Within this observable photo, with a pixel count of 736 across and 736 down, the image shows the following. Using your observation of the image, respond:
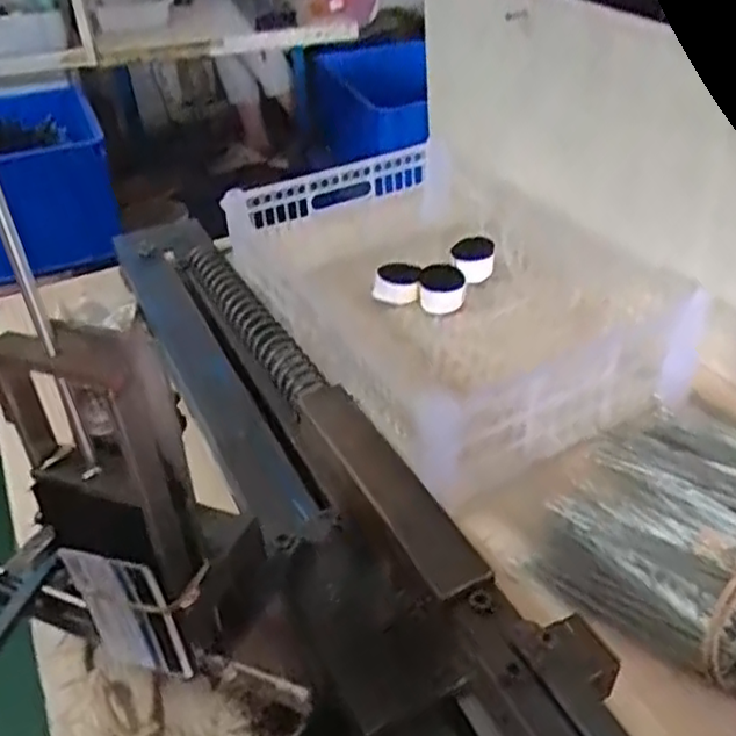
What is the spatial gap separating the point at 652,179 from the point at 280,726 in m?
0.524

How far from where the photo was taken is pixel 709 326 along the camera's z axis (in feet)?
2.082

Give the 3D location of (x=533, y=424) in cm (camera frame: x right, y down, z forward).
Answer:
(12.4, 4.2, 57.6)

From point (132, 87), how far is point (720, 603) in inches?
83.55

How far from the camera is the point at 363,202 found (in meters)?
0.821

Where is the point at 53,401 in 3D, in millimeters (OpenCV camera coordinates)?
(-136, 14, 330)

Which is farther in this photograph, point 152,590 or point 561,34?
point 561,34

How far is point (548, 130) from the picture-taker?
29.06 inches

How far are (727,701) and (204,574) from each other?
0.314m

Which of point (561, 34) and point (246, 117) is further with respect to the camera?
point (246, 117)

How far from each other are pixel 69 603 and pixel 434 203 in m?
0.562

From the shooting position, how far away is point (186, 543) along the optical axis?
0.367 m

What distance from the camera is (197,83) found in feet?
8.175

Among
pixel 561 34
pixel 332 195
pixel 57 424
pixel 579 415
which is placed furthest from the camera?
pixel 332 195

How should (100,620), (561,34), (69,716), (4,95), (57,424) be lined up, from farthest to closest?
(4,95) → (561,34) → (69,716) → (100,620) → (57,424)

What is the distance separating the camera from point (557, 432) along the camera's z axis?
594mm

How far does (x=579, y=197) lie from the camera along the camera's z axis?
71.4 centimetres

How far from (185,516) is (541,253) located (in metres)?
0.508

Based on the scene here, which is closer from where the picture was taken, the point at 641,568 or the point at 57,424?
the point at 57,424

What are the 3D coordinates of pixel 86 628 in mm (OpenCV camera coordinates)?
(-164, 152, 446)

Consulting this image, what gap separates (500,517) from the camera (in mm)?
605

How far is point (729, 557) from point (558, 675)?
243 millimetres

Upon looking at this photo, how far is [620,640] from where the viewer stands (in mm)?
480
